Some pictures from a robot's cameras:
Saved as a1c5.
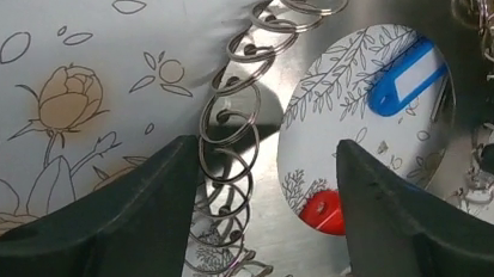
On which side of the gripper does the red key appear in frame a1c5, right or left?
right
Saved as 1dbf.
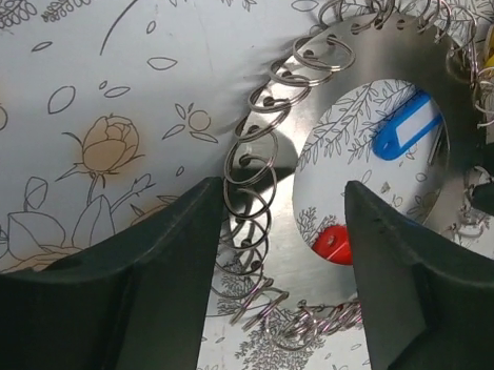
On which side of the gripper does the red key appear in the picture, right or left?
right
